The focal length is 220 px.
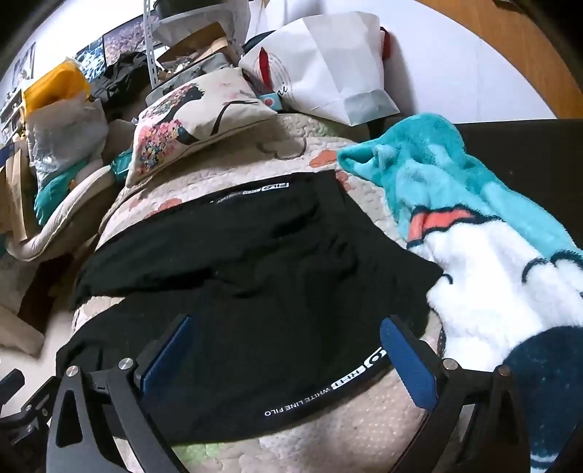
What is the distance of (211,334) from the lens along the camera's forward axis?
199 millimetres

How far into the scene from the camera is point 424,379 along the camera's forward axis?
61 millimetres

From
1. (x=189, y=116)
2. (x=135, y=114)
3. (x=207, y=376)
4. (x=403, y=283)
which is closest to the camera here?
(x=207, y=376)

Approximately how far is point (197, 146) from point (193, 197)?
12.6cm

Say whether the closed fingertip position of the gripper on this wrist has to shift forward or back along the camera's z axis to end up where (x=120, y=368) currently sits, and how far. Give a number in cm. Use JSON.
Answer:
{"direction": "back", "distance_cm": 7.2}

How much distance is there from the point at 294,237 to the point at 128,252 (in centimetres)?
26.9

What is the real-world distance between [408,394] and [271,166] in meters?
0.456

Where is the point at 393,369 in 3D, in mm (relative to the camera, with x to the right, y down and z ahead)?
(89, 101, 156)

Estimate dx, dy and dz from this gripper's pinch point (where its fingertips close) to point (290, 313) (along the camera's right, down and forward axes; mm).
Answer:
(1, 22, 77)

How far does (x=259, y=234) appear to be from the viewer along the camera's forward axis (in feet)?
0.933

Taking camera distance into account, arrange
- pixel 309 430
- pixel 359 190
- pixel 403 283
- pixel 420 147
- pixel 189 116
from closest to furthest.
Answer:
pixel 309 430
pixel 403 283
pixel 420 147
pixel 359 190
pixel 189 116

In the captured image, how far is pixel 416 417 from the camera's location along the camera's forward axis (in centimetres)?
11.6

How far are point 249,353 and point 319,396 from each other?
0.071m

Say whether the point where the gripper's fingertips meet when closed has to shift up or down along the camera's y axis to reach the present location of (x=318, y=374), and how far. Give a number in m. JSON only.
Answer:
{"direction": "down", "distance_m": 0.064}

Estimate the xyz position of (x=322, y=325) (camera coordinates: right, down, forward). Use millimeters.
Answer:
(31, 67, 193)

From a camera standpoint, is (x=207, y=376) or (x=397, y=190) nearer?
(x=207, y=376)

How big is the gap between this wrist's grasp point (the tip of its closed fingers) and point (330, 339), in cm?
7.6

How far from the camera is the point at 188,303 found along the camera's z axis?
230mm

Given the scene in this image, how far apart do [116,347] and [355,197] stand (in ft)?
1.292

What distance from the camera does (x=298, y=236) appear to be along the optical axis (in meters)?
0.282

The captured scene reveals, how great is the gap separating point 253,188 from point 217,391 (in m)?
0.309

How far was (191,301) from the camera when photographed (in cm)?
23.2

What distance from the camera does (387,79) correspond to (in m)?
0.478

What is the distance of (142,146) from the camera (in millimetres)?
395

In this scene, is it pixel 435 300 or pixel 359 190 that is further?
pixel 359 190

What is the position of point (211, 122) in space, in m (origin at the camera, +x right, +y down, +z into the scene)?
(-0.161, -0.269, 0.396)

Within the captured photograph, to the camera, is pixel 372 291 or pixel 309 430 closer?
pixel 309 430
